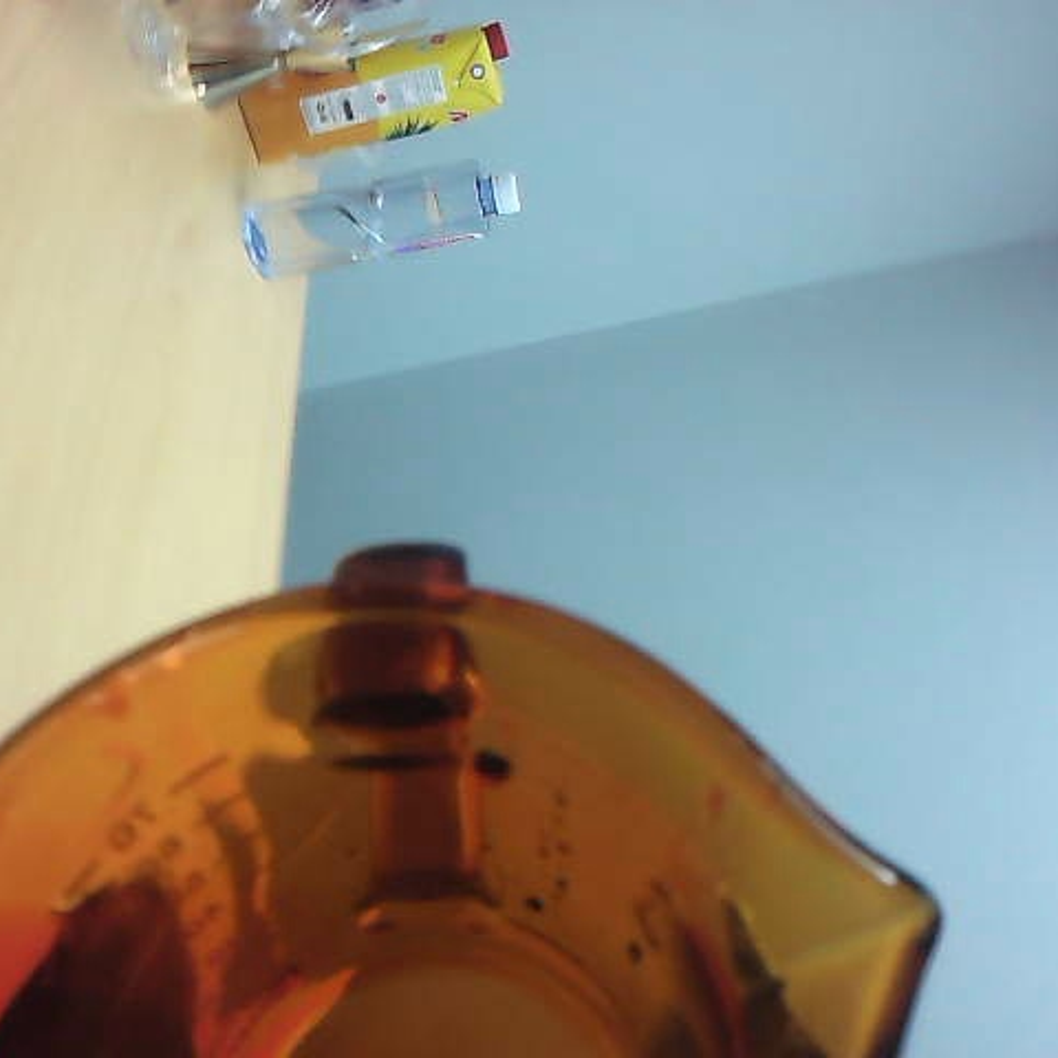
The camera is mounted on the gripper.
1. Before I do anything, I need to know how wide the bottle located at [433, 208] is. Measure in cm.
around 5.9 centimeters
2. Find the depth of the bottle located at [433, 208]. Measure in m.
around 0.828 meters
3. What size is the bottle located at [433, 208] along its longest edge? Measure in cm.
around 23.2 centimeters
